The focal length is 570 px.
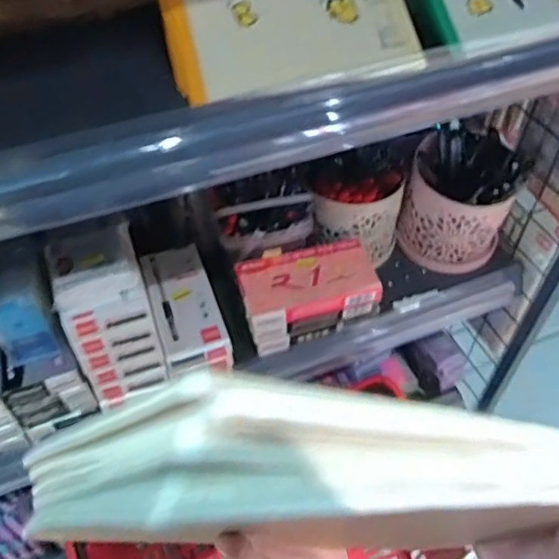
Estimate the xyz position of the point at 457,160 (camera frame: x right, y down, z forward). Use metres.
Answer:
(0.227, -0.152, 0.731)

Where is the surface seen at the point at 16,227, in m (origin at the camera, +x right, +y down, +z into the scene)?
(-0.183, -0.036, 0.398)

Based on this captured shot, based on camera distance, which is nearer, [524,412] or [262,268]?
[262,268]

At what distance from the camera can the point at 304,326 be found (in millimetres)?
665

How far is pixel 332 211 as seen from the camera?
692 mm

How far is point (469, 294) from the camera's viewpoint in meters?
0.830

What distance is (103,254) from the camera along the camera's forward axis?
0.529 metres

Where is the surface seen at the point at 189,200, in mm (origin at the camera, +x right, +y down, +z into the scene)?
(-110, -97, 706)

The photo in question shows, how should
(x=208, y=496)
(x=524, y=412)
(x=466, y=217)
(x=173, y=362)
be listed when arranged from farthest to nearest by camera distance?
(x=524, y=412) > (x=466, y=217) > (x=173, y=362) > (x=208, y=496)

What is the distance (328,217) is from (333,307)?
0.410 feet

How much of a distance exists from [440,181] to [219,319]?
13.21 inches

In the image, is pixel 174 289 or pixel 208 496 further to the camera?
pixel 174 289

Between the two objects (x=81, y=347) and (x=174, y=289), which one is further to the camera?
(x=174, y=289)

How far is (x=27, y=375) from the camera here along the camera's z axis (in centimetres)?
55.2

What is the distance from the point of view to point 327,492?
0.544 feet

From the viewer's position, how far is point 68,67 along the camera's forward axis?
0.516 metres

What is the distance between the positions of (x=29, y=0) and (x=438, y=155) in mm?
491

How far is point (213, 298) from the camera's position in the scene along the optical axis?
65.2 cm

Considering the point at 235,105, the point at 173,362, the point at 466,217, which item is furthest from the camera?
the point at 466,217

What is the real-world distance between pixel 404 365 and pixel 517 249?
0.321 metres

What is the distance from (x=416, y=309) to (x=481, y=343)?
29.3 centimetres

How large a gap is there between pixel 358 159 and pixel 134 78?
28.9 cm

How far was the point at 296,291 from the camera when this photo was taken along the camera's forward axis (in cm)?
64.3
